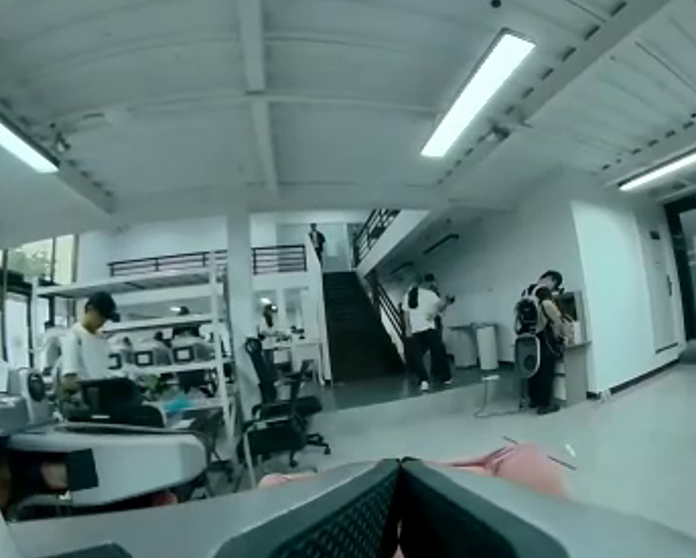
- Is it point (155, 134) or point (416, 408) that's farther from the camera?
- point (416, 408)
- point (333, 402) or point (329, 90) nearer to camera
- point (329, 90)
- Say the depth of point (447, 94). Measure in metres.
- about 2.09 m
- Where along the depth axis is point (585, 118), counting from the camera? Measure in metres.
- about 2.18 m
